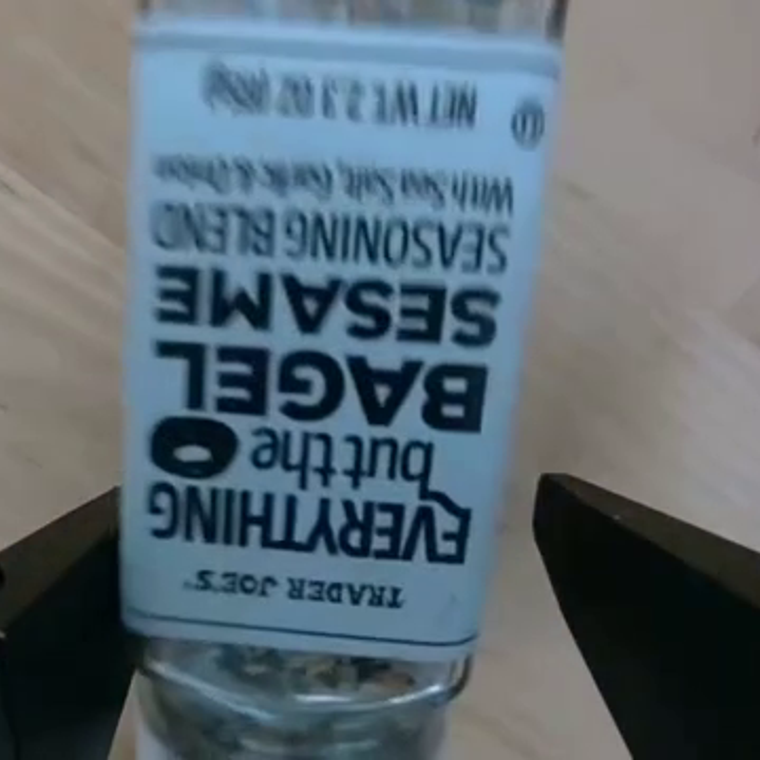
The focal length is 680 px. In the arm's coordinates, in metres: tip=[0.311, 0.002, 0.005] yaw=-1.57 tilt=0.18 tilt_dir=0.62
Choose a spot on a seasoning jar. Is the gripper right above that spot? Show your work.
Seasoning jar: at (243, 699)
Spot straight below the gripper: (347, 501)
Gap right in the picture ≈ -0.011 m
Gap up in the picture ≈ -0.013 m
Picture right, in the arm's axes = (cos(yaw), sin(yaw)) = (cos(-1.57), sin(-1.57)) = (0.001, -1.000)
Picture up, in the arm's axes = (-sin(yaw), cos(yaw)) = (1.000, 0.001)
Move = gap right × picture right + gap up × picture up = -0.011 × (0.001, -1.000) + (-0.013) × (1.000, 0.001) = (-0.013, 0.011) m
Goal = tip + move = (0.311, 0.002) + (-0.013, 0.011) = (0.298, 0.013) m
Distance to move = √((-0.013)² + 0.011²) = 0.017 m
Lined up (within 0.02 m)? 0.017 < 0.02, so yes
